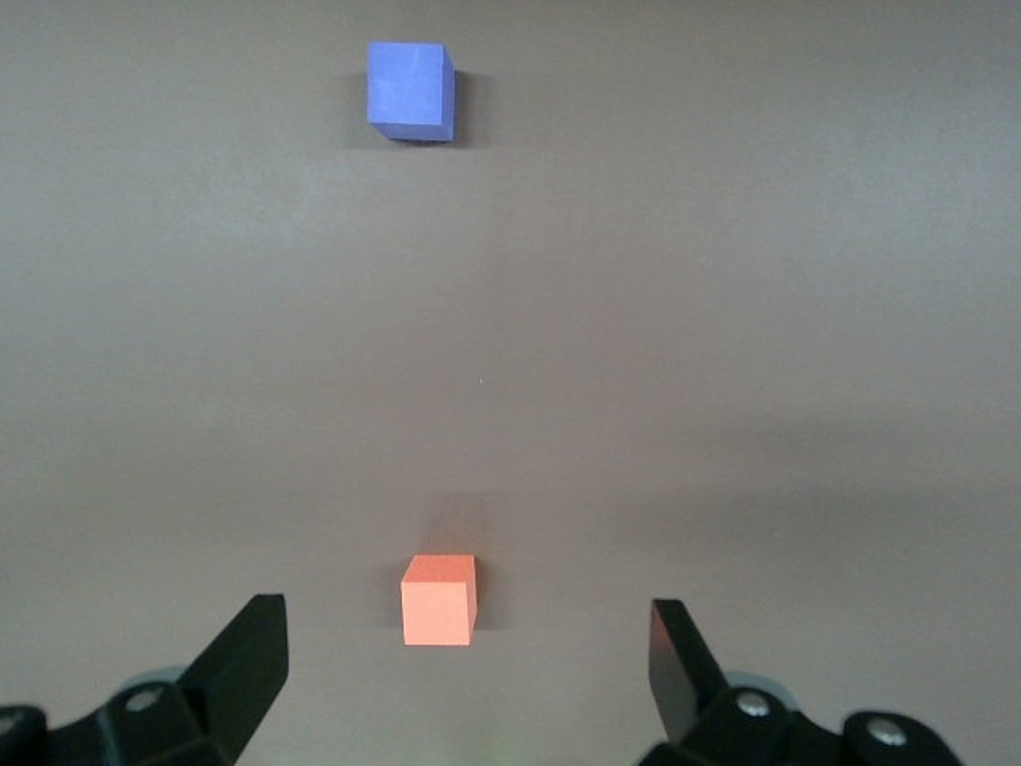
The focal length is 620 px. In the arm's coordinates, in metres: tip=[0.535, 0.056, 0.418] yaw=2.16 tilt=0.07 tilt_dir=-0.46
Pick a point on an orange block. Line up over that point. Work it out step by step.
Orange block: at (437, 586)
Where the gripper would land: (525, 381)
Gap right in the image ~ -0.080 m
Gap up in the image ~ -0.179 m
Image right, in the arm's axes = (cos(yaw), sin(yaw)) = (cos(2.16), sin(2.16)) = (-0.556, 0.831)
Image up, in the arm's axes = (-sin(yaw), cos(yaw)) = (-0.831, -0.556)
Move = gap right * image right + gap up * image up = -0.080 * (-0.556, 0.831) + (-0.179) * (-0.831, -0.556) = (0.193, 0.033) m
Target = tip + move = (0.535, 0.056) + (0.193, 0.033) = (0.728, 0.089) m
Length of the move = sqrt(0.193**2 + 0.033**2) = 0.196 m
Lined up before moving (within 0.02 m)? 0.196 >= 0.02, so no
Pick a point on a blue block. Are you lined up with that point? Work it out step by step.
Blue block: at (409, 72)
Where the gripper would land: (525, 381)
Gap right in the image ~ -0.085 m
Gap up in the image ~ 0.254 m
Image right, in the arm's axes = (cos(yaw), sin(yaw)) = (cos(2.16), sin(2.16)) = (-0.556, 0.831)
Image up, in the arm's axes = (-sin(yaw), cos(yaw)) = (-0.831, -0.556)
Move = gap right * image right + gap up * image up = -0.085 * (-0.556, 0.831) + 0.254 * (-0.831, -0.556) = (-0.164, -0.212) m
Target = tip + move = (0.535, 0.056) + (-0.164, -0.212) = (0.371, -0.156) m
Length of the move = sqrt((-0.164)**2 + (-0.212)**2) = 0.268 m
Lined up (within 0.02 m)? 0.268 >= 0.02, so no
